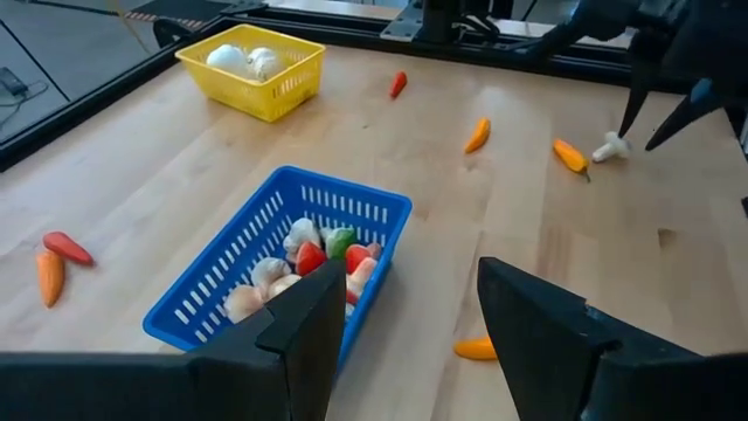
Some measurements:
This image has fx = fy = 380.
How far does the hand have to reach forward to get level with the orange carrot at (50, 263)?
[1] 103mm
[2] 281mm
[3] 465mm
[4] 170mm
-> [4] 170mm
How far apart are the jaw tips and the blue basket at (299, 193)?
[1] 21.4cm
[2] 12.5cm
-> [1] 21.4cm
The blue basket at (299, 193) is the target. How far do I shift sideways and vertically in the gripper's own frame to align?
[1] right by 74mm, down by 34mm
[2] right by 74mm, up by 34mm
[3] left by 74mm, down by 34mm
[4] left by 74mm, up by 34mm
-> [3] left by 74mm, down by 34mm
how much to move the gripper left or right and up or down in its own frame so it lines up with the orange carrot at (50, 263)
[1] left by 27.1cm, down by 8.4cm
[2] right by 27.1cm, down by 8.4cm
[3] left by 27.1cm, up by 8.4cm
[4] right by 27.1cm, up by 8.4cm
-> [1] left by 27.1cm, down by 8.4cm
